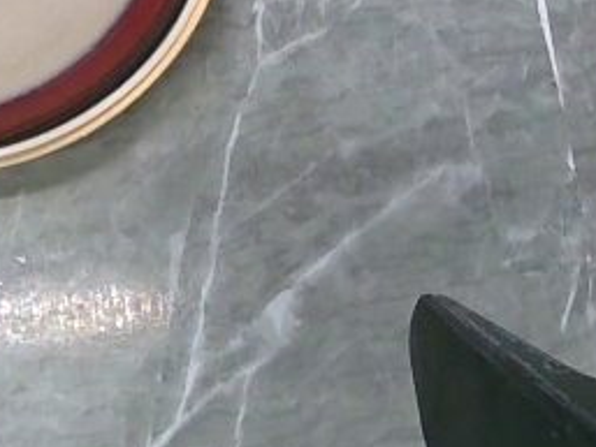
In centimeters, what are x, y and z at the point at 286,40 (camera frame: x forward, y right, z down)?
(34.4, -0.5, -6.9)

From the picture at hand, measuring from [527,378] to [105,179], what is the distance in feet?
0.786

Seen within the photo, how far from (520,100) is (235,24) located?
0.362 ft

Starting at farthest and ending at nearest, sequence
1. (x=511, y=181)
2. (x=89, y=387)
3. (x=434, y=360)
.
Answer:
(x=511, y=181), (x=89, y=387), (x=434, y=360)

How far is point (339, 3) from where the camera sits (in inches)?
13.76

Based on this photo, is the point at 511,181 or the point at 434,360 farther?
the point at 511,181

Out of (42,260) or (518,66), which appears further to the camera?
(518,66)

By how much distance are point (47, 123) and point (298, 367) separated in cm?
12.0

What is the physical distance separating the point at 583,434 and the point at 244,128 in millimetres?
254

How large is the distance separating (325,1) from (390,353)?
134mm

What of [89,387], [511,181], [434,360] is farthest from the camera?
[511,181]

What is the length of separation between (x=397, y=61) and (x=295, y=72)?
0.127ft

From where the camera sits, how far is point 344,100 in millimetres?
342

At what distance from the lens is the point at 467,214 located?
33.8 centimetres

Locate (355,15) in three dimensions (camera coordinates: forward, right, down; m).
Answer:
(0.349, 0.021, -0.079)

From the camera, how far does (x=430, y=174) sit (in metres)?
0.340

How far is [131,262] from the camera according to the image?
1.050ft

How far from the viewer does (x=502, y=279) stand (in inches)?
13.19

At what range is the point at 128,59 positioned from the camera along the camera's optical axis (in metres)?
0.304

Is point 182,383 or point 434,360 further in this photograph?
point 182,383

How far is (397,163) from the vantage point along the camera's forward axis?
0.339 m

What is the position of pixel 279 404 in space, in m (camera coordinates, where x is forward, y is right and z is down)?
(0.317, -0.007, 0.062)

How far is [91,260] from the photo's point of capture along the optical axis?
0.319 meters
